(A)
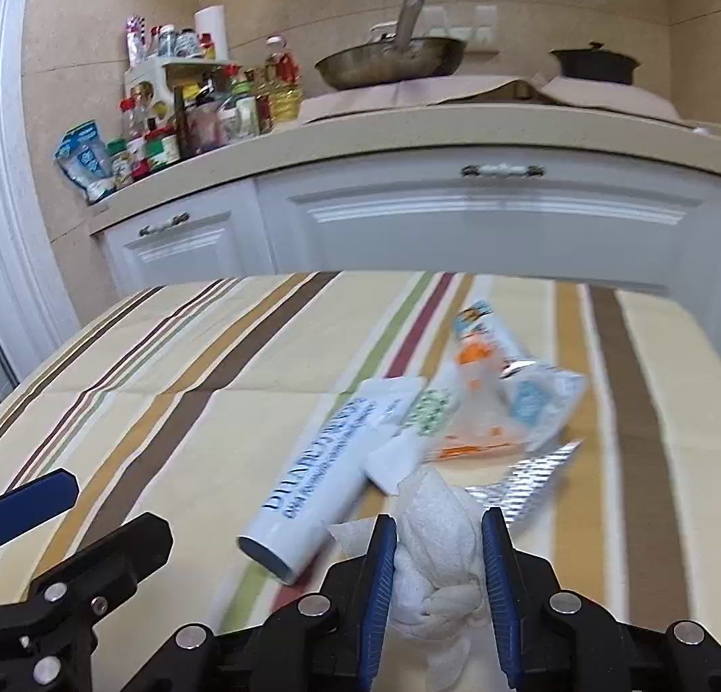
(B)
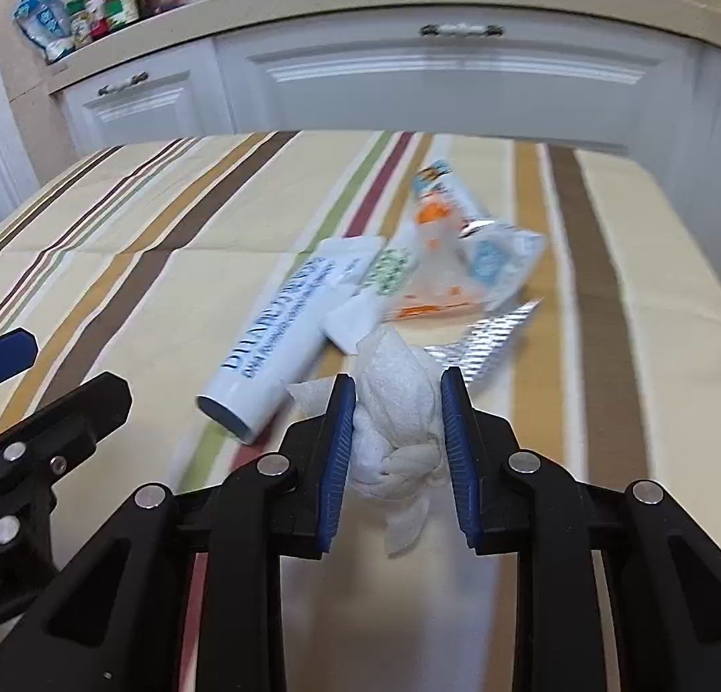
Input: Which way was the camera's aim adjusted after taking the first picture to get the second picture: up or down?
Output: Down
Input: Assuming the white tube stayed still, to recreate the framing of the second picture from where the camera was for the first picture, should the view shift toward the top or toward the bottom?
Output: Toward the bottom
